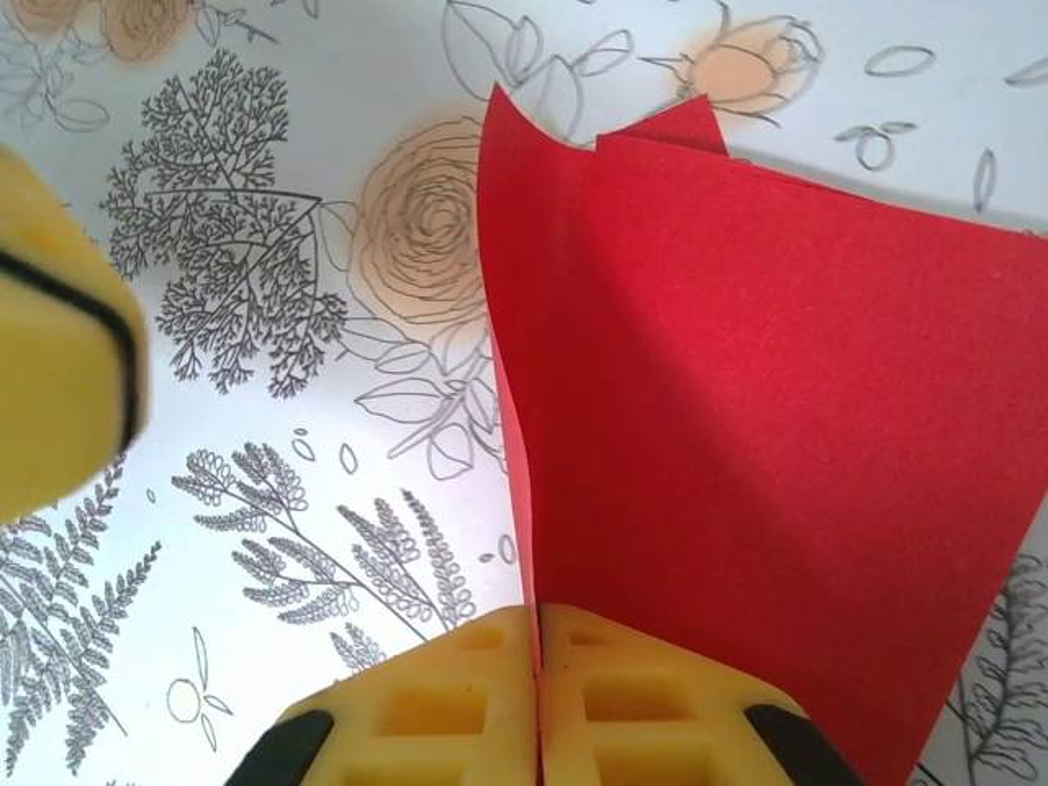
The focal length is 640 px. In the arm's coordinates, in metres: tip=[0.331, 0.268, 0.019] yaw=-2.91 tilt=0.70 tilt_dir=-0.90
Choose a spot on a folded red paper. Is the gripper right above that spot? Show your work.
Folded red paper: at (755, 410)
Where the gripper would land: (548, 629)
Gap right in the image ≈ 0.032 m
Gap up in the image ≈ 0.031 m
Image right, in the arm's axes = (cos(yaw), sin(yaw)) = (cos(-2.91), sin(-2.91)) = (-0.973, -0.230)
Image up, in the arm's axes = (-sin(yaw), cos(yaw)) = (0.230, -0.973)
Move = gap right × image right + gap up × image up = 0.032 × (-0.973, -0.230) + 0.031 × (0.230, -0.973) = (-0.024, -0.038) m
Goal = tip + move = (0.331, 0.268) + (-0.024, -0.038) = (0.307, 0.230) m
Distance to move = √((-0.024)² + (-0.038)²) = 0.045 m
Lined up (within 0.02 m)? 0.045 ≥ 0.02, so no
